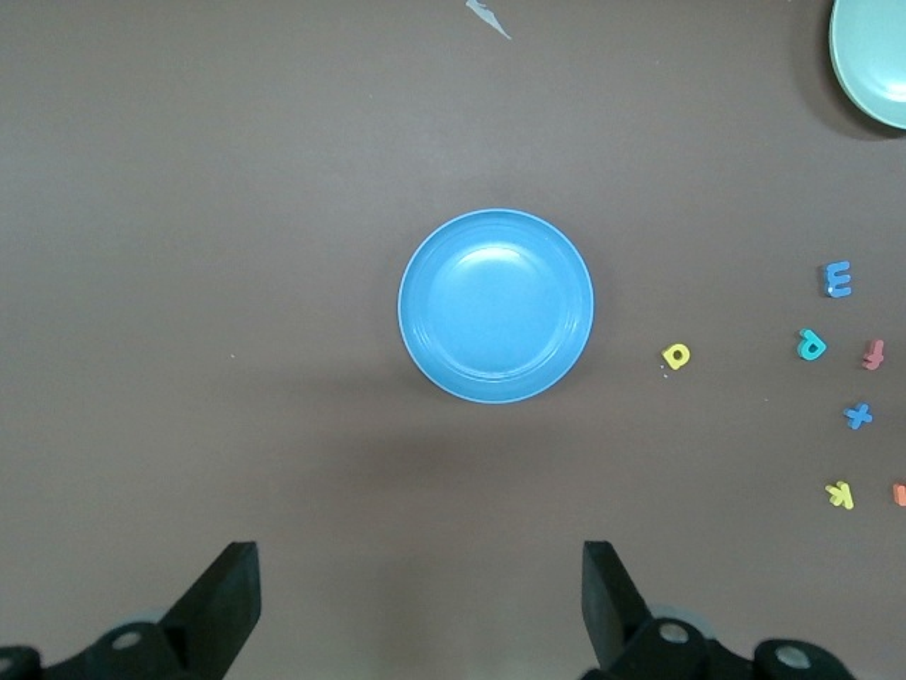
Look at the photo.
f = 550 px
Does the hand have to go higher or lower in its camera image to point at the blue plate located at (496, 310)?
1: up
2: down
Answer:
1
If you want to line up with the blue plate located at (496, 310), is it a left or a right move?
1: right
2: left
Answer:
1
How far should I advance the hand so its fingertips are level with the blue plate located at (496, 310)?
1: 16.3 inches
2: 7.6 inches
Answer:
1
